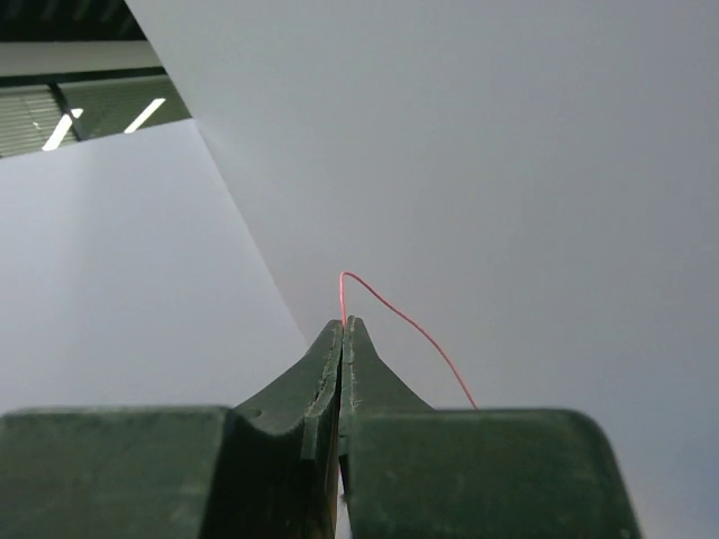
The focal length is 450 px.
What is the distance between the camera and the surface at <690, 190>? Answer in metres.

0.432 m.

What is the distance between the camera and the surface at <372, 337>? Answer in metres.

0.813 m.

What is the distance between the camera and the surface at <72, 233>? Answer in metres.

0.651 m.

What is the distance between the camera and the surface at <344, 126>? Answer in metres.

0.623 m.

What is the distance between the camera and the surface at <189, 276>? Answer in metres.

0.767 m.

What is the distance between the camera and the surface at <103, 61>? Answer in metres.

2.239 m.

